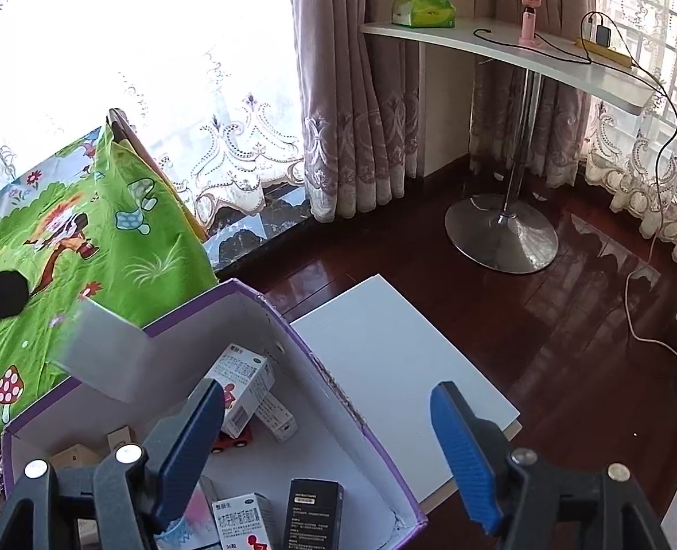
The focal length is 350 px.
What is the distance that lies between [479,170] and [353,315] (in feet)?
4.411

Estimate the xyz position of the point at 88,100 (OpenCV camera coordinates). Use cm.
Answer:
(-57.4, -41.5, 59.1)

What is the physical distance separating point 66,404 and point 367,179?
100.0cm

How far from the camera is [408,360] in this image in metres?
0.353

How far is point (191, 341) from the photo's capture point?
0.302 metres

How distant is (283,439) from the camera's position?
0.299m

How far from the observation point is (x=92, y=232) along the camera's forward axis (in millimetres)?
401

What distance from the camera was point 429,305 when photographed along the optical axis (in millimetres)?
1010

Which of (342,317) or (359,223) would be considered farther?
(359,223)

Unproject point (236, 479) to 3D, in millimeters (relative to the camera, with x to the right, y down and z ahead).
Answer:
(-94, 189, 277)

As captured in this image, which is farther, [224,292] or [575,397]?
[575,397]

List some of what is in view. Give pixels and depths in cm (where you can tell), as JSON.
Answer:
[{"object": "white board", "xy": [398, 358], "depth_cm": 35.6}, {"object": "black carton", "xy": [312, 530], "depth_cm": 21.4}, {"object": "curtains", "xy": [352, 77], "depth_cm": 82.7}, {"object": "small red toy car", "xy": [232, 443]}, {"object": "white stand table", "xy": [524, 54], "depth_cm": 50.9}]

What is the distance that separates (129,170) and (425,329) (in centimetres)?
40.5

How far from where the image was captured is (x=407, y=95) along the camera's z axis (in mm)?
1011

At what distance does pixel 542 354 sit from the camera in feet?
2.819

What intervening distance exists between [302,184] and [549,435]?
3.604 feet

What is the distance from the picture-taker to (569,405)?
743 millimetres

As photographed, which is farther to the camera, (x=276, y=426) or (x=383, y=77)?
(x=383, y=77)
